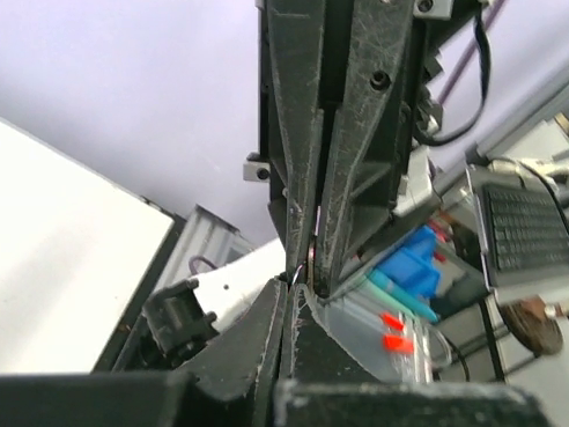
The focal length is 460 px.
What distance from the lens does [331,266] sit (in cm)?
14.7

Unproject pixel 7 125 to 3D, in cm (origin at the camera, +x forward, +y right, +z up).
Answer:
(73.8, -43.6, 13.8)

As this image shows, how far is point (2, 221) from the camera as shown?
2.076 ft

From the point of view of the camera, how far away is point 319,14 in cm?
17.2

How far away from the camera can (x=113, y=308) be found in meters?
0.641

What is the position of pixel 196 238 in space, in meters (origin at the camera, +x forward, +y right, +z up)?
(0.802, -0.154, -0.045)

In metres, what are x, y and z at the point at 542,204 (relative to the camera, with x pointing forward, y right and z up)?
(0.724, 0.423, 0.015)

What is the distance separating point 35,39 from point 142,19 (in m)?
0.176

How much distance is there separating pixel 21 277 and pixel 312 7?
0.575m

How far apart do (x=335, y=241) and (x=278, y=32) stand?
0.082 metres

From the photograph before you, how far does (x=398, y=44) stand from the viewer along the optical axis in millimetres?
167

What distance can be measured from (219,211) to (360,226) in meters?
0.665

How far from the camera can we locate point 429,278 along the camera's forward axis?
1065mm

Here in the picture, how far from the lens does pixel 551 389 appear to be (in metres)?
2.153

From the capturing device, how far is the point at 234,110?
2.336 ft

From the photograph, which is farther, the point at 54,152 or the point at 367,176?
the point at 54,152

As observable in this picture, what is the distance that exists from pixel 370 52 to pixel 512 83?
0.535 m

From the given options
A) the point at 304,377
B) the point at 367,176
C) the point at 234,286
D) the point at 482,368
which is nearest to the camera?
the point at 304,377

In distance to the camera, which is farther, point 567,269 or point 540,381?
point 540,381

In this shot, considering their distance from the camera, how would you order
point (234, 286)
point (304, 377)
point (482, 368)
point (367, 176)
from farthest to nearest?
point (482, 368) → point (234, 286) → point (367, 176) → point (304, 377)

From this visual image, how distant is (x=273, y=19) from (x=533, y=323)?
5.823 ft

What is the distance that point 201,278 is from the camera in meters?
0.547

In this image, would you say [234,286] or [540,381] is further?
[540,381]
